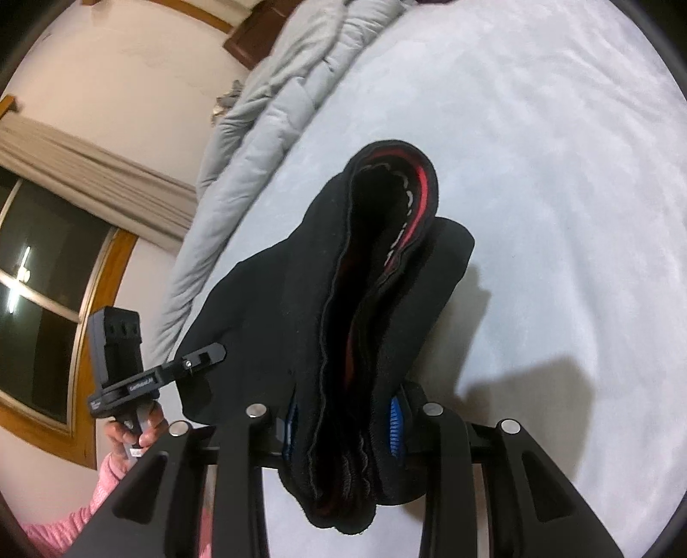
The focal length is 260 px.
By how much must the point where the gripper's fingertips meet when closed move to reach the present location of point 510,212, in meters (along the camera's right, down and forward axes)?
(0.123, -0.094, 0.031)

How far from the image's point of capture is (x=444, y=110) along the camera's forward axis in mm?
258

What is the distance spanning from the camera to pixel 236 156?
69.2 centimetres

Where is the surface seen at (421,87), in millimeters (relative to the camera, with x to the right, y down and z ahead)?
(127, -328, 318)

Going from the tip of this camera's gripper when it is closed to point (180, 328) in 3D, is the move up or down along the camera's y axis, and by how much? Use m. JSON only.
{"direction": "down", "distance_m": 0.088}

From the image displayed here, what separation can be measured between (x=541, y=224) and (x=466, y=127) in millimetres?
155

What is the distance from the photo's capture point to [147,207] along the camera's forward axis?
1044mm

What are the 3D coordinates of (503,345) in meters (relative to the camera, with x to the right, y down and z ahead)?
(0.096, 0.033, 0.134)

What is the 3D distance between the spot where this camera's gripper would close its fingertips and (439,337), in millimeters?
78

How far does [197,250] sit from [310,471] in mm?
752

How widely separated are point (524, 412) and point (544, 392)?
0.62 inches

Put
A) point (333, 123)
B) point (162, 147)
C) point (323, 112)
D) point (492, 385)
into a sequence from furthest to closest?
point (162, 147) → point (323, 112) → point (333, 123) → point (492, 385)

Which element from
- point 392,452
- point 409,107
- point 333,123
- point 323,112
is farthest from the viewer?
point 323,112

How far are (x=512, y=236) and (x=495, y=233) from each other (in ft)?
0.05

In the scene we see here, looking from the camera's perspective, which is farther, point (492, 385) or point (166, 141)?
point (166, 141)

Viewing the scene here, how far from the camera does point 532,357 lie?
11.8 cm

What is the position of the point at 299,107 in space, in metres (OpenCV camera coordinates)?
(-0.124, -0.528, 0.619)

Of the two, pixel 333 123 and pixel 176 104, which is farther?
pixel 176 104

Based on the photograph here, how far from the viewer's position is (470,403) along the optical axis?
5.34 inches

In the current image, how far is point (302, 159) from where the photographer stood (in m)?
0.55

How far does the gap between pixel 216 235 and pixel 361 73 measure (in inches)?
24.36

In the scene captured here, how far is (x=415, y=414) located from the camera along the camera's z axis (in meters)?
0.08

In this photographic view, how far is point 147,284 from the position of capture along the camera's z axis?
1.12m

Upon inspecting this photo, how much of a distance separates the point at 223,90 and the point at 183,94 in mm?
325

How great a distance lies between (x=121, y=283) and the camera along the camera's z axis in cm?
102.0

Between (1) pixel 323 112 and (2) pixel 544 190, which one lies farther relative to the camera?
(1) pixel 323 112

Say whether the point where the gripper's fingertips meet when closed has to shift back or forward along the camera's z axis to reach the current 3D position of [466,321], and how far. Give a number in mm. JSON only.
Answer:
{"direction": "forward", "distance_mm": 32}
